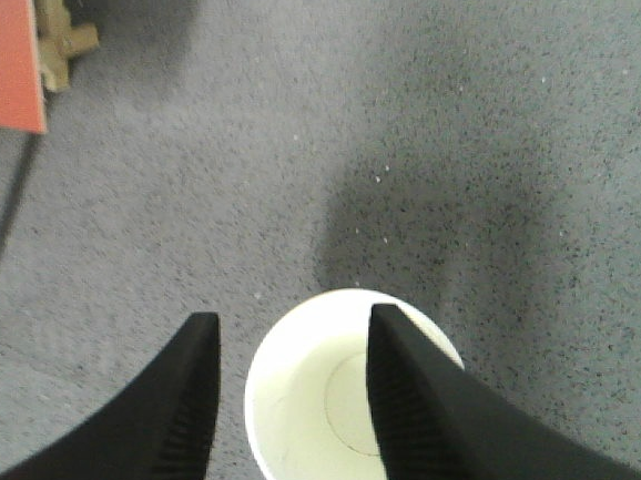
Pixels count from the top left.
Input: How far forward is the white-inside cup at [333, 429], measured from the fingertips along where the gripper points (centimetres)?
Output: 14.4 centimetres.
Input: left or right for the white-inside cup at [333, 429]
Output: right
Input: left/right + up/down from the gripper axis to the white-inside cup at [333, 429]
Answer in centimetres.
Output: 2.5 centimetres to the right, 16.1 centimetres down.
